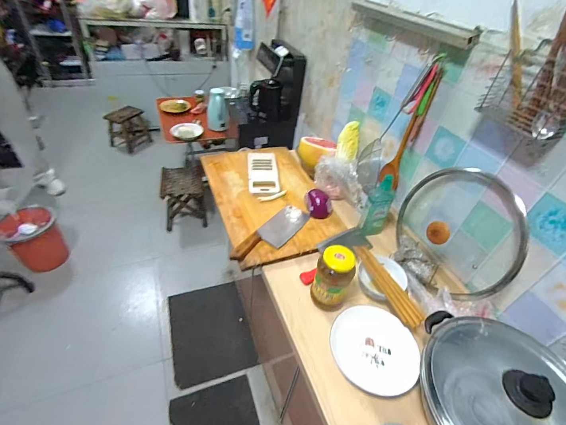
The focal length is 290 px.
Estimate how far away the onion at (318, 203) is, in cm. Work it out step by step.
Edge pixels: (318, 188), (318, 219)
True size ≈ 10.0 cm
Size in the image = 219 − 188 = 31 px
Depth = focal length × true size ÷ size in the image = 290 × 10.0 ÷ 31 = 93.5 cm
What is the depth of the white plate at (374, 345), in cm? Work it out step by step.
Edge pixels: (374, 306), (374, 395)
True size ≈ 20.0 cm
Size in the image = 395 − 306 = 89 px
Depth = focal length × true size ÷ size in the image = 290 × 20.0 ÷ 89 = 65.2 cm
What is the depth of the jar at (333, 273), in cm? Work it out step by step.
Edge pixels: (345, 246), (321, 308)
True size ≈ 15.7 cm
Size in the image = √((345 − 321)² + (308 − 246)²) = 66 px
Depth = focal length × true size ÷ size in the image = 290 × 15.7 ÷ 66 = 69.0 cm
